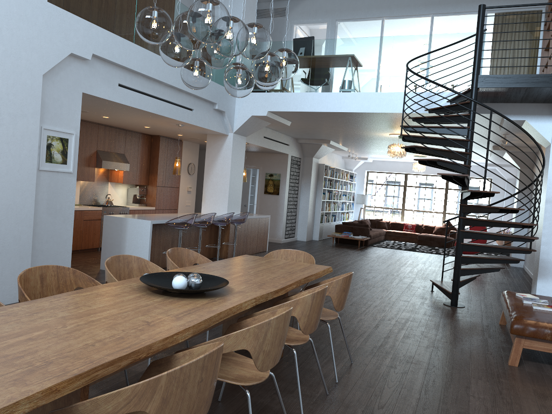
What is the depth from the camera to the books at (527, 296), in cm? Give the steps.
Opposite edges: (515, 295), (538, 297)
Physical span parallel to the image plane ≈ 26.1 cm
Span in pixels = √((538 - 515)² + (297 - 295)²) = 23 px
Focal length ≈ 480 px
Distance from the camera = focal length × physical span / span in pixels = 480 × 26.1 / 23 = 544.7 cm
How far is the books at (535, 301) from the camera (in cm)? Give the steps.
Opposite edges: (522, 300), (548, 303)
Physical span parallel to the image plane ≈ 29.1 cm
Span in pixels = √((548 - 522)² + (303 - 300)²) = 26 px
Distance from the camera = focal length × physical span / span in pixels = 480 × 29.1 / 26 = 537.2 cm
